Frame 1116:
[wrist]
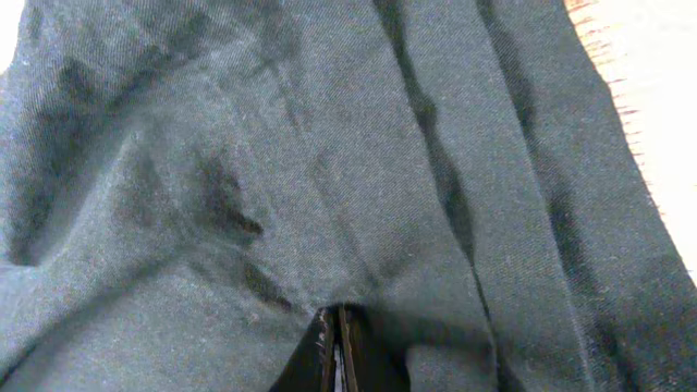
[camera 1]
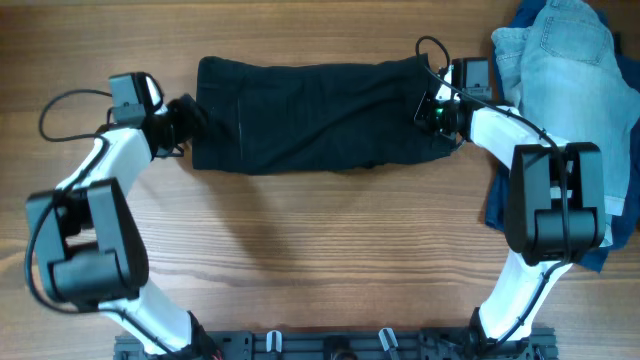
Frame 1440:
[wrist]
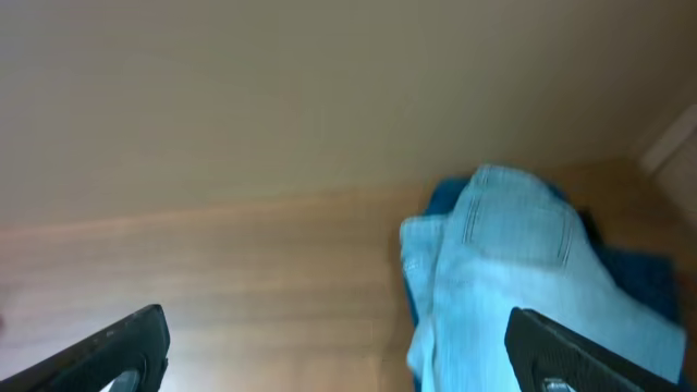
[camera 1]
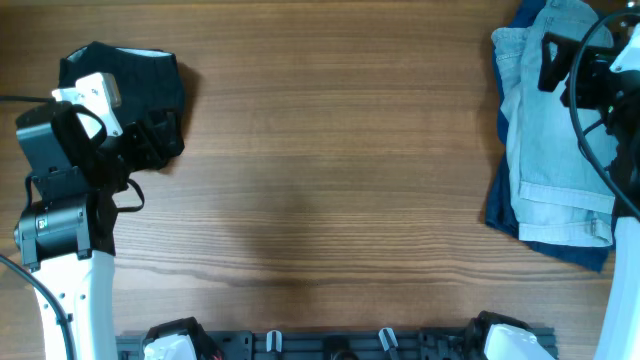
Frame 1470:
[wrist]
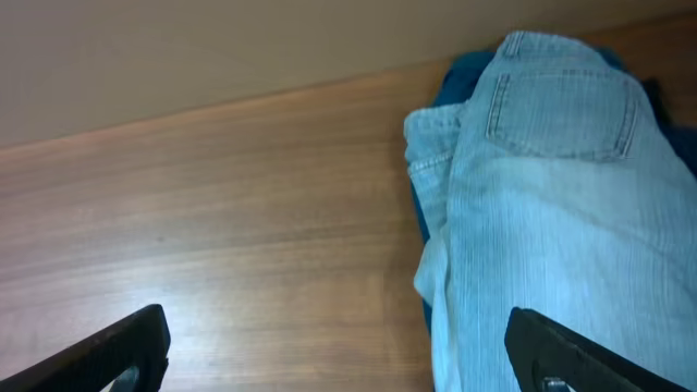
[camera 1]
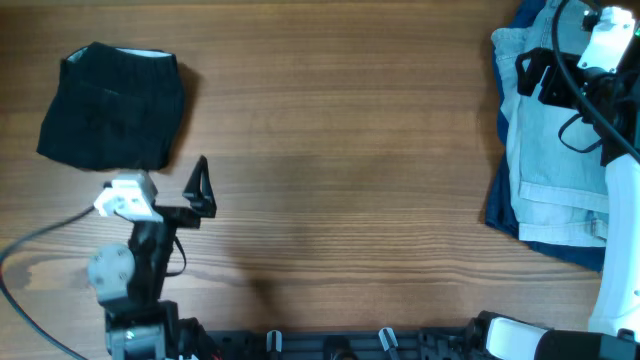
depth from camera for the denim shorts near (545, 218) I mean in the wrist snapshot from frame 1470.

29.7 cm

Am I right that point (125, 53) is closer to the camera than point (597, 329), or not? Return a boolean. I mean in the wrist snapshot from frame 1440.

False

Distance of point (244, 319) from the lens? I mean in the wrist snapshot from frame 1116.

10.6 cm

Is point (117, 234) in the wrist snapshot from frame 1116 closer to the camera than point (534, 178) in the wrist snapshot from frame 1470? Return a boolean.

True

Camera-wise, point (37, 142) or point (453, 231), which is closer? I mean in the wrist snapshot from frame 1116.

Point (453, 231)

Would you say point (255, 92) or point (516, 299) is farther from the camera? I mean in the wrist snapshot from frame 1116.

Point (255, 92)

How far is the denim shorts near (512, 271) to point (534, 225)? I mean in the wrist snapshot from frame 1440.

8.7 cm

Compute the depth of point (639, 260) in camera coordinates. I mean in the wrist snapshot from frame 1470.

27.3 cm

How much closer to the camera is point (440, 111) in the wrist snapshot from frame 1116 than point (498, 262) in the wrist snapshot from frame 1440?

33.8 cm

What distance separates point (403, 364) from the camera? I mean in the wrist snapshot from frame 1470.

35.1 cm

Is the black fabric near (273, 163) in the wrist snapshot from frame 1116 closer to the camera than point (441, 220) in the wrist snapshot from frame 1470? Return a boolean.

True

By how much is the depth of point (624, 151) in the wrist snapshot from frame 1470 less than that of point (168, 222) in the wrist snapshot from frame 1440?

33.3 cm

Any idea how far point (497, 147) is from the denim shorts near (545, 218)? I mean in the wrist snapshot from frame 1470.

8.4 cm

